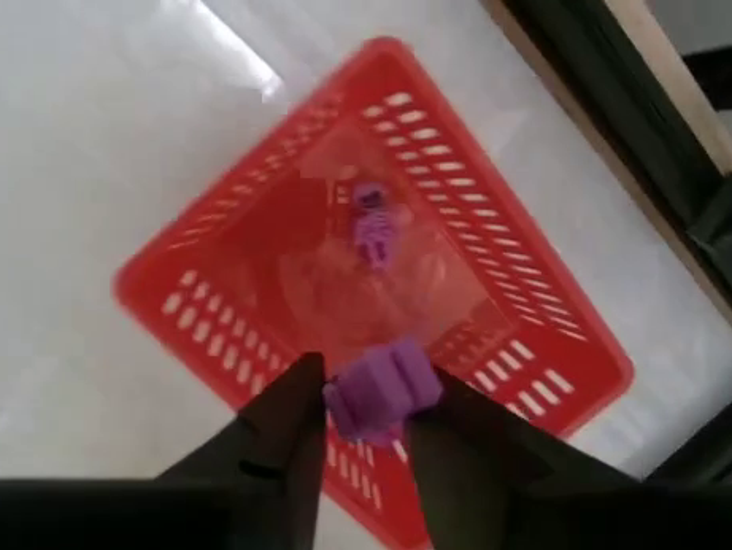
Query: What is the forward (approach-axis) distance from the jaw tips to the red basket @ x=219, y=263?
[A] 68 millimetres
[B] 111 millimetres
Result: B
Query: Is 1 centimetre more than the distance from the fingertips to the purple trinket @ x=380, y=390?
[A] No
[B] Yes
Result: A
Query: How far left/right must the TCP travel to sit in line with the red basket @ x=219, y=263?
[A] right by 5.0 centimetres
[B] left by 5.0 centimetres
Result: B
